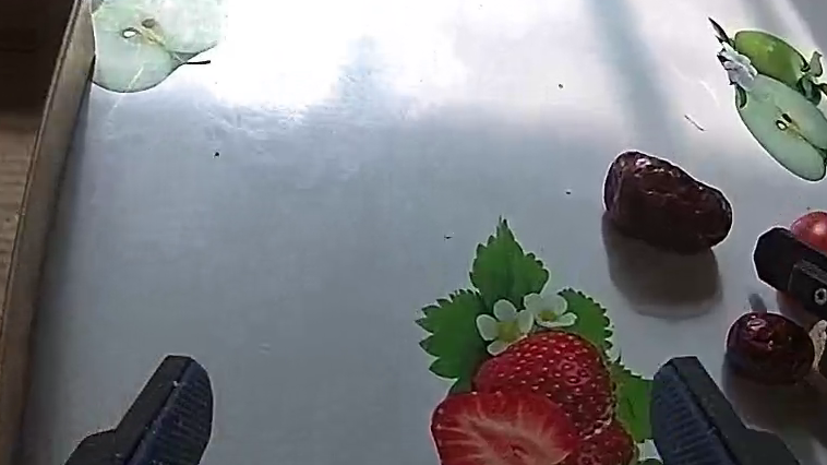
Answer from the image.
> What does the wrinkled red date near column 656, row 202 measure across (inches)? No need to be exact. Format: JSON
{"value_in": 1}
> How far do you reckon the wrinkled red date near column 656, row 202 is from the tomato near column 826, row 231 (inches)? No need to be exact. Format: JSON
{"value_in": 3}
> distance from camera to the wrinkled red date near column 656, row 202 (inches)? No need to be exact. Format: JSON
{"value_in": 8}
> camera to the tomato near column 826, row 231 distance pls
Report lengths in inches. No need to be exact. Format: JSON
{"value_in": 8}
